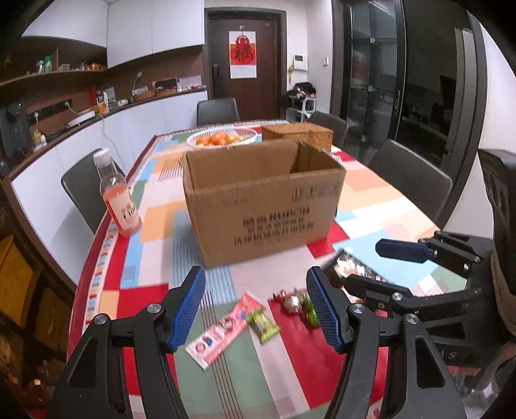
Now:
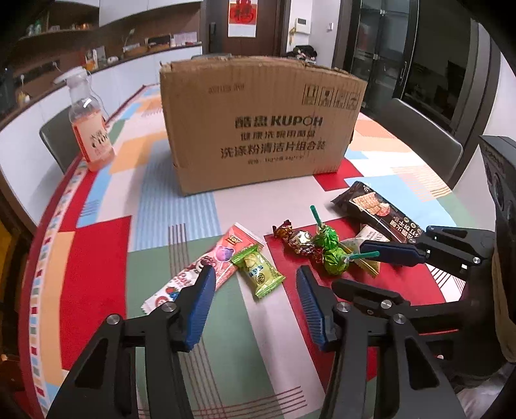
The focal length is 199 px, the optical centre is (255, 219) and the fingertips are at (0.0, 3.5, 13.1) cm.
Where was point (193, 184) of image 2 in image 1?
[214, 262]
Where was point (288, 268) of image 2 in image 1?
[283, 322]
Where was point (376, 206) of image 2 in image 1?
[353, 271]
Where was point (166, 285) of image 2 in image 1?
[202, 335]
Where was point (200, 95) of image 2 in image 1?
[216, 209]
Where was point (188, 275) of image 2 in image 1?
[217, 328]
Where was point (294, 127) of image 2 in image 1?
[287, 218]
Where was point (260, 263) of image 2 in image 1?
[263, 321]
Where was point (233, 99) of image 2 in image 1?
[240, 208]
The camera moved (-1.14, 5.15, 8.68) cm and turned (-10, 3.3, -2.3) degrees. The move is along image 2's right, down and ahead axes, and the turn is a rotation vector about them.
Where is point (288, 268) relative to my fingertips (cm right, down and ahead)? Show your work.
Same point in image 1: (283, 322)
Lens distortion: too large to triangulate
Depth by eye ≈ 17.9 cm
Right of the camera ≈ 3.0 cm
Down from the camera ≈ 4.6 cm
Offset = (right, down, depth) − fingertips = (3.0, 4.6, 17.9) − (0.0, 3.5, 13.1) = (3.0, 1.1, 4.8) cm
Between the fingers? no
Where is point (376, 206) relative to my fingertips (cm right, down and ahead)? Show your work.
Same point in image 1: (353, 271)
Lens distortion: too large to triangulate
Depth by eye ≈ 20.5 cm
Right of the camera ≈ 14.4 cm
Down from the camera ≈ -1.6 cm
Offset = (right, down, depth) − fingertips = (14.4, -1.6, 20.5) − (0.0, 3.5, 13.1) = (14.4, -5.1, 7.4) cm
Between the fingers? no
